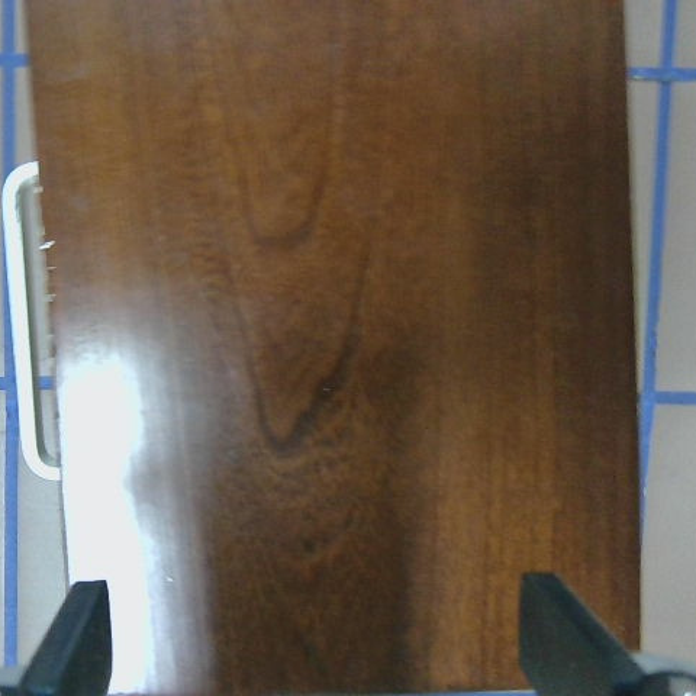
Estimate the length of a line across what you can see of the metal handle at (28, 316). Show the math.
Actual size ≈ 17.6 cm
Edges: (18, 168), (40, 476)
Size in the image = √((40 − 18)² + (476 − 168)²) = 309 px
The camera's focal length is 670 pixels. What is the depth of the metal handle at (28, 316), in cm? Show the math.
Depth = focal length × actual size ÷ size in the image = 670 × 17.6 ÷ 309 = 38.2 cm
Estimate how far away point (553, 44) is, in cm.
29.5
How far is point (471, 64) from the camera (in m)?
0.296
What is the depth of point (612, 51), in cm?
29.6
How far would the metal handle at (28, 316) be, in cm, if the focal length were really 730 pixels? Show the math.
Depth = focal length × actual size ÷ size in the image = 730 × 17.6 ÷ 309 = 41.6 cm
